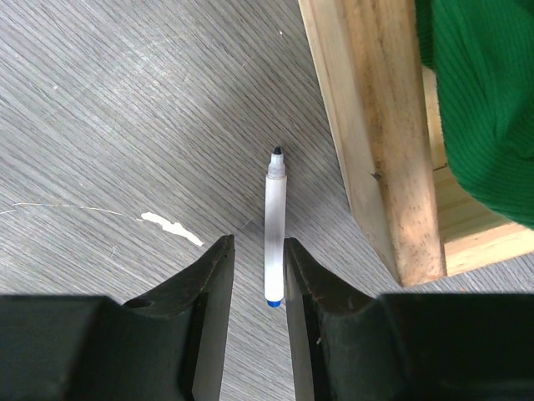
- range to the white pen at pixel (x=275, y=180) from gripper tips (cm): 3.1
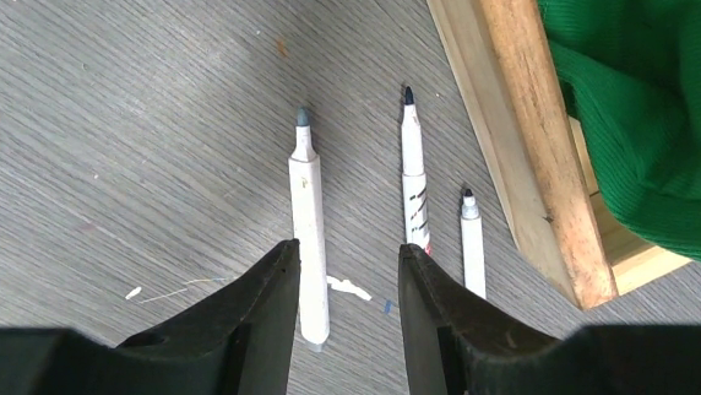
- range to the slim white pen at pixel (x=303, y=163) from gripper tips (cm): 5.5
